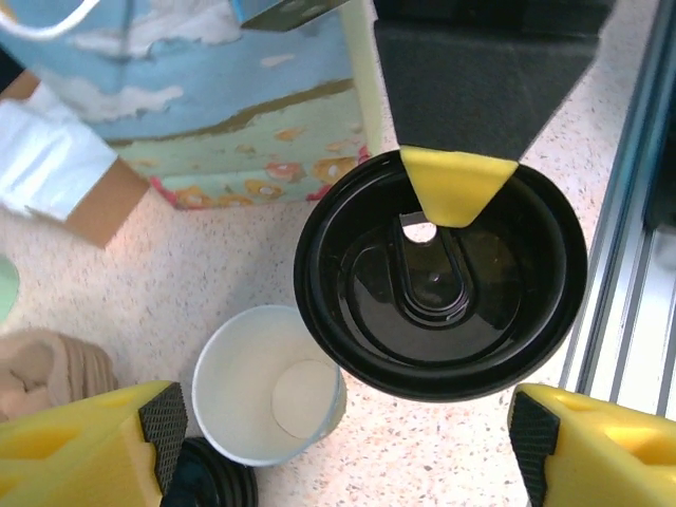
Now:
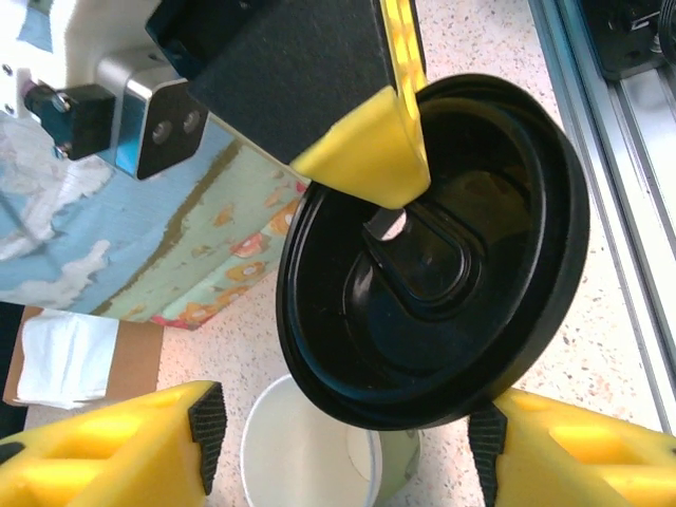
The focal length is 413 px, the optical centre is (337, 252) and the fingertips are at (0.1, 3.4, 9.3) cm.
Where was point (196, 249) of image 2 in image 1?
[243, 147]
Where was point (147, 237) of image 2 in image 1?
[216, 110]
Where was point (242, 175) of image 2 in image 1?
[331, 111]
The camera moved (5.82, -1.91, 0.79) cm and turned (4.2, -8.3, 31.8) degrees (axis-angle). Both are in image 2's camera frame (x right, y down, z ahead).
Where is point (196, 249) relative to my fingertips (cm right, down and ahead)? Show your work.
Same point in image 1: (243, 147)
Lens distortion: small
Without the rotation = (243, 147) rotated by (-4.2, 8.3, -31.8) degrees = (271, 226)
Shift in x = 271 - 196 = 75 px
Pixels from centre = 271 - 337 = -66 px
Depth = (focal length * move right - pixels from centre * move ahead) / shift = (413 * 5.82 - (-66) * 0.79) / 75 = (2403.66 - (-52.14)) / 75 = 2455.8 / 75 = 32.7 cm
Right of the camera = (x - centre x) * depth / focal length = (196 - 337) * 32.7 / 413 = -11.2 cm
Down from the camera = (y - centre y) * depth / focal length = (249 - 252) * 32.7 / 413 = -0.2 cm
Offset = (right, down, depth) - fingertips = (-11.2, -0.2, 32.7) - (0.1, 3.4, 9.3) = (-11.3, -3.6, 23.4) cm
Between the fingers? no
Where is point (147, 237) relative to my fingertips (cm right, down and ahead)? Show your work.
Same point in image 1: (216, 110)
Lens distortion: small
Without the rotation = (216, 110) rotated by (-4.2, 8.3, -31.8) degrees = (232, 211)
Shift in x = 232 - 147 = 85 px
Pixels from centre = 232 - 337 = -105 px
Depth = (focal length * move right - pixels from centre * move ahead) / shift = (413 * 5.82 - (-105) * 0.79) / 85 = (2403.66 - (-82.95)) / 85 = 2486.61 / 85 = 29.3 cm
Right of the camera: about -13.6 cm
Down from the camera: about -1.1 cm
Offset = (right, down, depth) - fingertips = (-13.6, -1.1, 29.3) - (0.1, 3.4, 9.3) = (-13.7, -4.5, 20.0) cm
Between the fingers? no
